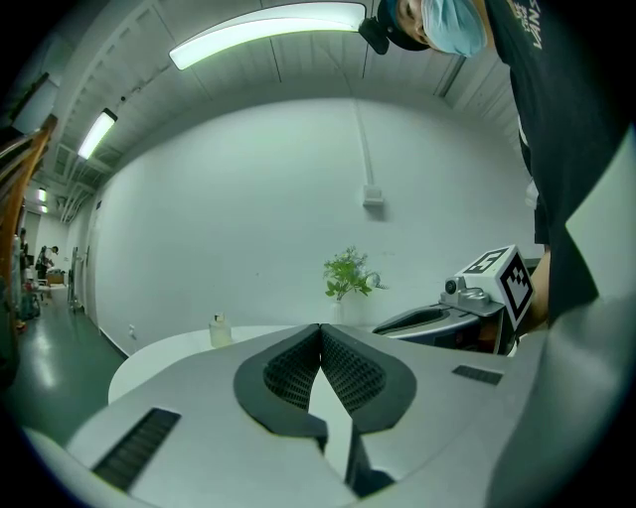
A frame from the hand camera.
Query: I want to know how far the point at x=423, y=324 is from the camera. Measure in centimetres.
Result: 11.9
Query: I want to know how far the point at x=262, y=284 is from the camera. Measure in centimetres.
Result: 66.0
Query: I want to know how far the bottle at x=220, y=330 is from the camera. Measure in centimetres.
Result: 37.4
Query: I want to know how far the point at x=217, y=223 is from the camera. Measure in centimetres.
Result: 71.5
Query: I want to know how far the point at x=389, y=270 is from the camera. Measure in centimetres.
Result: 65.2
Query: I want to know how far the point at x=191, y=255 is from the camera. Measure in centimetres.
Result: 70.2
